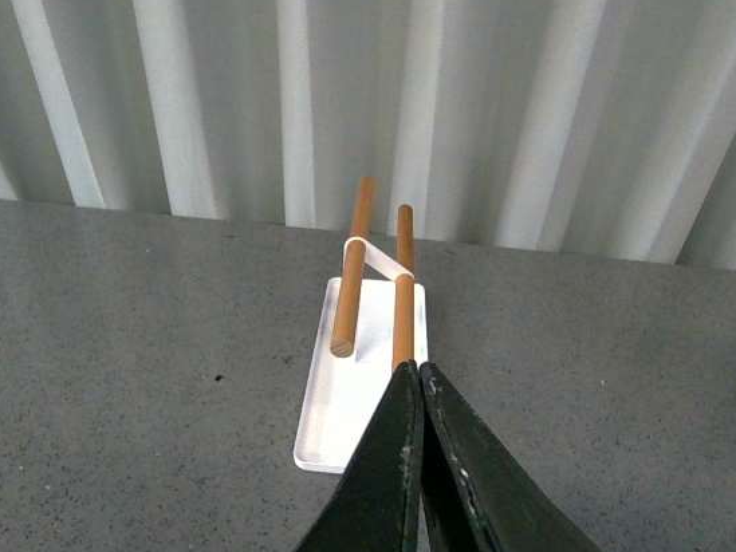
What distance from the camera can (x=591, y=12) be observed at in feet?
1.713

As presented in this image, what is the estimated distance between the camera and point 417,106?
1.967 ft

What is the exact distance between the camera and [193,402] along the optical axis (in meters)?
0.454

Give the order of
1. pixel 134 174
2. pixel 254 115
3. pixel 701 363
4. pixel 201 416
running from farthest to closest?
pixel 134 174 → pixel 254 115 → pixel 701 363 → pixel 201 416

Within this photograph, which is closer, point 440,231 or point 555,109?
point 555,109

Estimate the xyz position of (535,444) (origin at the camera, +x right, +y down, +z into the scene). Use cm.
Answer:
(13.7, 13.7, 43.9)

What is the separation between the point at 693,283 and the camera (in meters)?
0.659

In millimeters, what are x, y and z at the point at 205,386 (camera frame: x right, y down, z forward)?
(-143, 97, 469)

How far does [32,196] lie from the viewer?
0.759 m

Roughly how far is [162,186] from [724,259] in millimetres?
756

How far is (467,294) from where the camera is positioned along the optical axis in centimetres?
61.2

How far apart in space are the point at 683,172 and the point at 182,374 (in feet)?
1.897

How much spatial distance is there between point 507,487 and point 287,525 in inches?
13.38

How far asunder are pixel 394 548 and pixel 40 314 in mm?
590

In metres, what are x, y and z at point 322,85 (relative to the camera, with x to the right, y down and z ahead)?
(-0.051, -0.212, 0.590)

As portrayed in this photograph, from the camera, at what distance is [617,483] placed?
1.353 feet

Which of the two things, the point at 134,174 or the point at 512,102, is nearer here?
the point at 512,102

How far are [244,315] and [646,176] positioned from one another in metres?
0.497

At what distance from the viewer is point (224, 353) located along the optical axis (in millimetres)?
506

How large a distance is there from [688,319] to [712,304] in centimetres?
5.5

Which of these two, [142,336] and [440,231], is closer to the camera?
[142,336]

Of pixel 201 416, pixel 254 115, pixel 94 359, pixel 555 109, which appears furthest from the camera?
pixel 254 115

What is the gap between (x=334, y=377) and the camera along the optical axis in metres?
0.486
